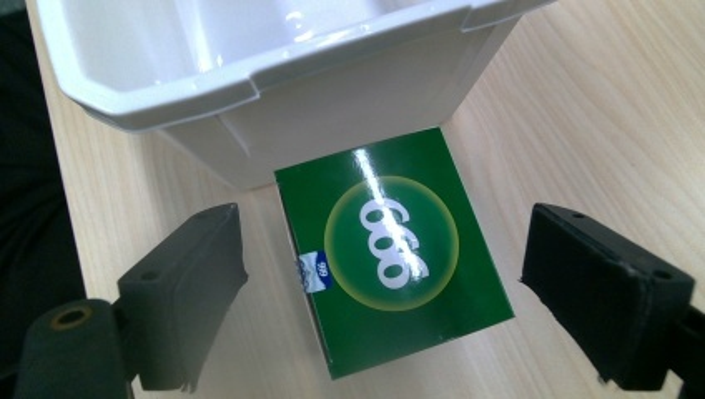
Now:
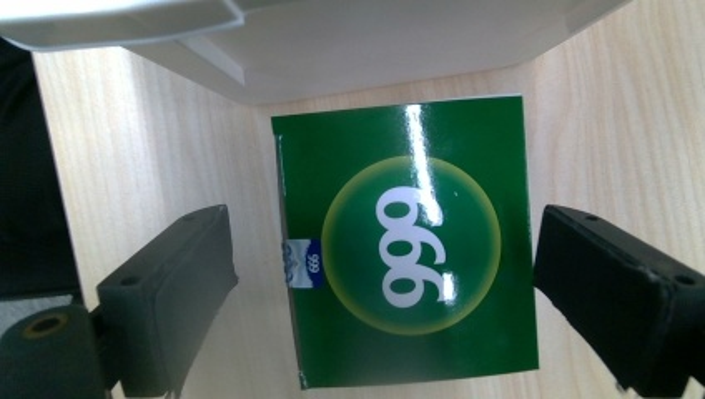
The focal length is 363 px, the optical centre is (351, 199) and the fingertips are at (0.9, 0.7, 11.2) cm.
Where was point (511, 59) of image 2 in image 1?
[434, 117]
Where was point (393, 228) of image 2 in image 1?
[375, 229]
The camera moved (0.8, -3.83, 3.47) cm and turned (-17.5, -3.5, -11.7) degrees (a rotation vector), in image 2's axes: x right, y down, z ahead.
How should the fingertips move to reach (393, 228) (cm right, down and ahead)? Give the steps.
In image 1: (375, 229)
Lens distortion: small
Without the rotation = (375, 229) rotated by (17.5, 3.5, 11.7) degrees = (403, 124)
Parallax in y = 124 - 228 = -104 px
Pixels from centre = 124 - 199 = -75 px
Depth = (focal length × move down - pixels from centre × move ahead) / parallax = (363 × (-3.83) - (-75) × 3.47) / (-104) = (-1390.29 - (-260.25)) / (-104) = -1130.04 / (-104) = 10.9 cm
Right of the camera = (x - centre x) × depth / focal length = (393 - 351) × 10.9 / 363 = 1.3 cm
Down from the camera = (y - centre y) × depth / focal length = (228 - 199) × 10.9 / 363 = 0.9 cm
From the fingertips = (right, down, depth) - fingertips = (1.3, 0.9, 10.9) - (0.9, 0.7, 11.2) = (0.4, 0.2, -0.3) cm
Would the fingertips close on that exact spot? yes
